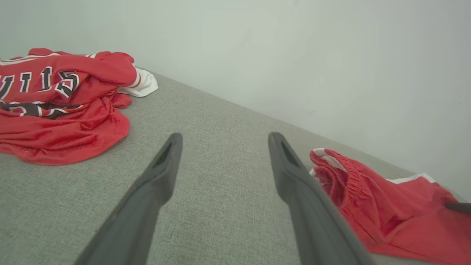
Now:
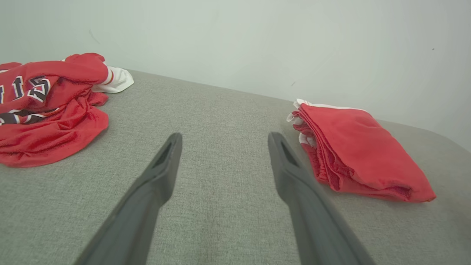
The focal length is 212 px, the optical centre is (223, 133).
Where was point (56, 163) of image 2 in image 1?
[71, 165]
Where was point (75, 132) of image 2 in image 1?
[95, 135]
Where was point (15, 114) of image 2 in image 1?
[38, 106]
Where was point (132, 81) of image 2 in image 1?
[156, 87]
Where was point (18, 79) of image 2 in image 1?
[48, 70]
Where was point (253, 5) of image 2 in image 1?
[287, 30]
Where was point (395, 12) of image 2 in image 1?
[428, 61]
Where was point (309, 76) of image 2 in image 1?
[329, 109]
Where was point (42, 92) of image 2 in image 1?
[70, 87]
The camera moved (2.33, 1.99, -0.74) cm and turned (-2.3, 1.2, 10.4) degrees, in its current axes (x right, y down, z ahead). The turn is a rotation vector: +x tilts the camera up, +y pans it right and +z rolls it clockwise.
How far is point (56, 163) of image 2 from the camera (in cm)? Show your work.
Same point in image 1: (71, 165)
Lens distortion: too large to triangulate
Depth by eye ≈ 21.0 cm
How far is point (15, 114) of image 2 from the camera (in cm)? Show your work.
Same point in image 1: (38, 106)
Lens distortion: too large to triangulate
Depth by eye ≈ 22.6 cm
